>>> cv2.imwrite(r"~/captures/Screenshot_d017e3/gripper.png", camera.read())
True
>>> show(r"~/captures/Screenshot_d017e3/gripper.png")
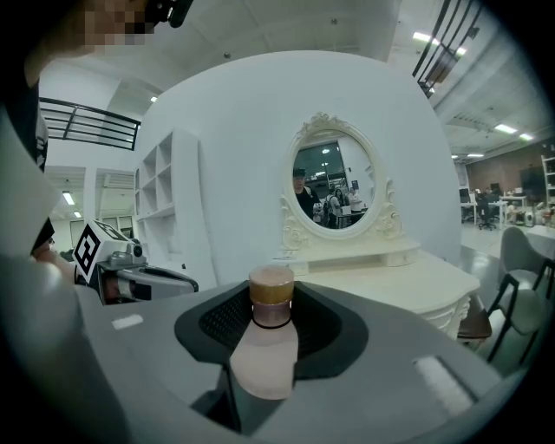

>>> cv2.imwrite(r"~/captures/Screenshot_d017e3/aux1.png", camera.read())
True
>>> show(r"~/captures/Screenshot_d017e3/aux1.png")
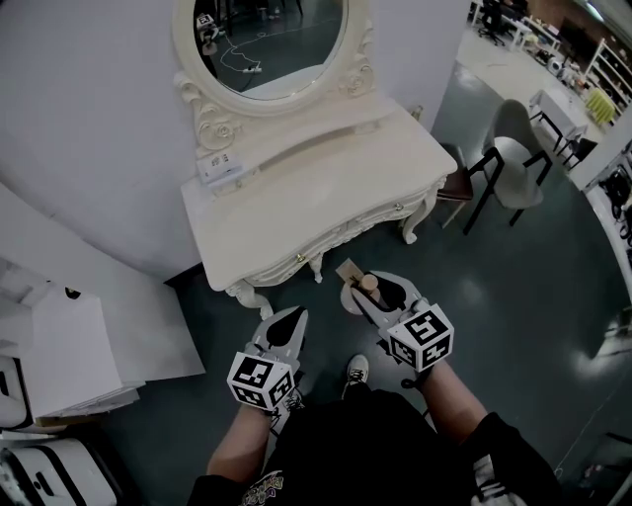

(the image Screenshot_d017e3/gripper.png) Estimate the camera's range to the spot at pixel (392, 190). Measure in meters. 0.534 m
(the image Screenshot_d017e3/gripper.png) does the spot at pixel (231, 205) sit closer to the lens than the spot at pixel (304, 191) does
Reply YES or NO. NO
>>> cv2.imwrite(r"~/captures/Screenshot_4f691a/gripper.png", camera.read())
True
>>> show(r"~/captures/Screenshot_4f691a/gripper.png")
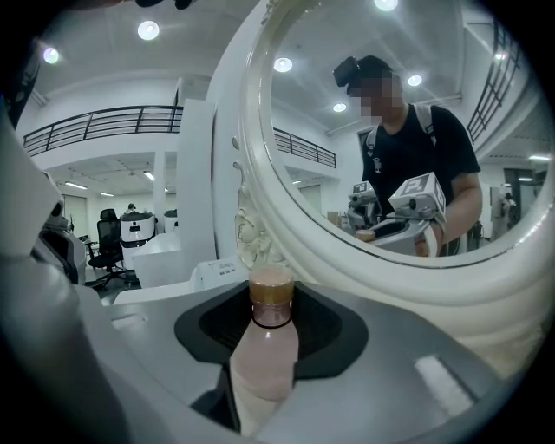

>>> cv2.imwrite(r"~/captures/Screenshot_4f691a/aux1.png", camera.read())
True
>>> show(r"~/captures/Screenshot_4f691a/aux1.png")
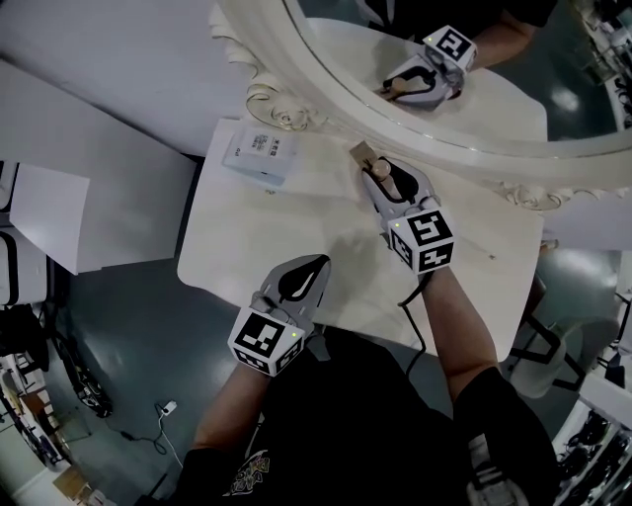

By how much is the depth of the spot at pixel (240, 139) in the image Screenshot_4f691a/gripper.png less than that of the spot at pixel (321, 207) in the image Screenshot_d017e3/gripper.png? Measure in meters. 0.455 m
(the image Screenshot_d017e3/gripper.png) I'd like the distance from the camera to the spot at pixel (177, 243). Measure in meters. 1.125 m
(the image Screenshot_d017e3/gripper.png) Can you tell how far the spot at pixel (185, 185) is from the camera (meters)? 0.843 m
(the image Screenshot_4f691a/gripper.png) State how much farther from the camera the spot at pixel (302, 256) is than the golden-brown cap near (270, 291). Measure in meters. 0.056 m
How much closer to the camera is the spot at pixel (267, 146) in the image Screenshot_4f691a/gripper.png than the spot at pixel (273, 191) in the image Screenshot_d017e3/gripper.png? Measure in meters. 0.557 m
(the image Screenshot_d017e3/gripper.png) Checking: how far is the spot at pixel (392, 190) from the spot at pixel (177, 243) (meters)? 1.743 m
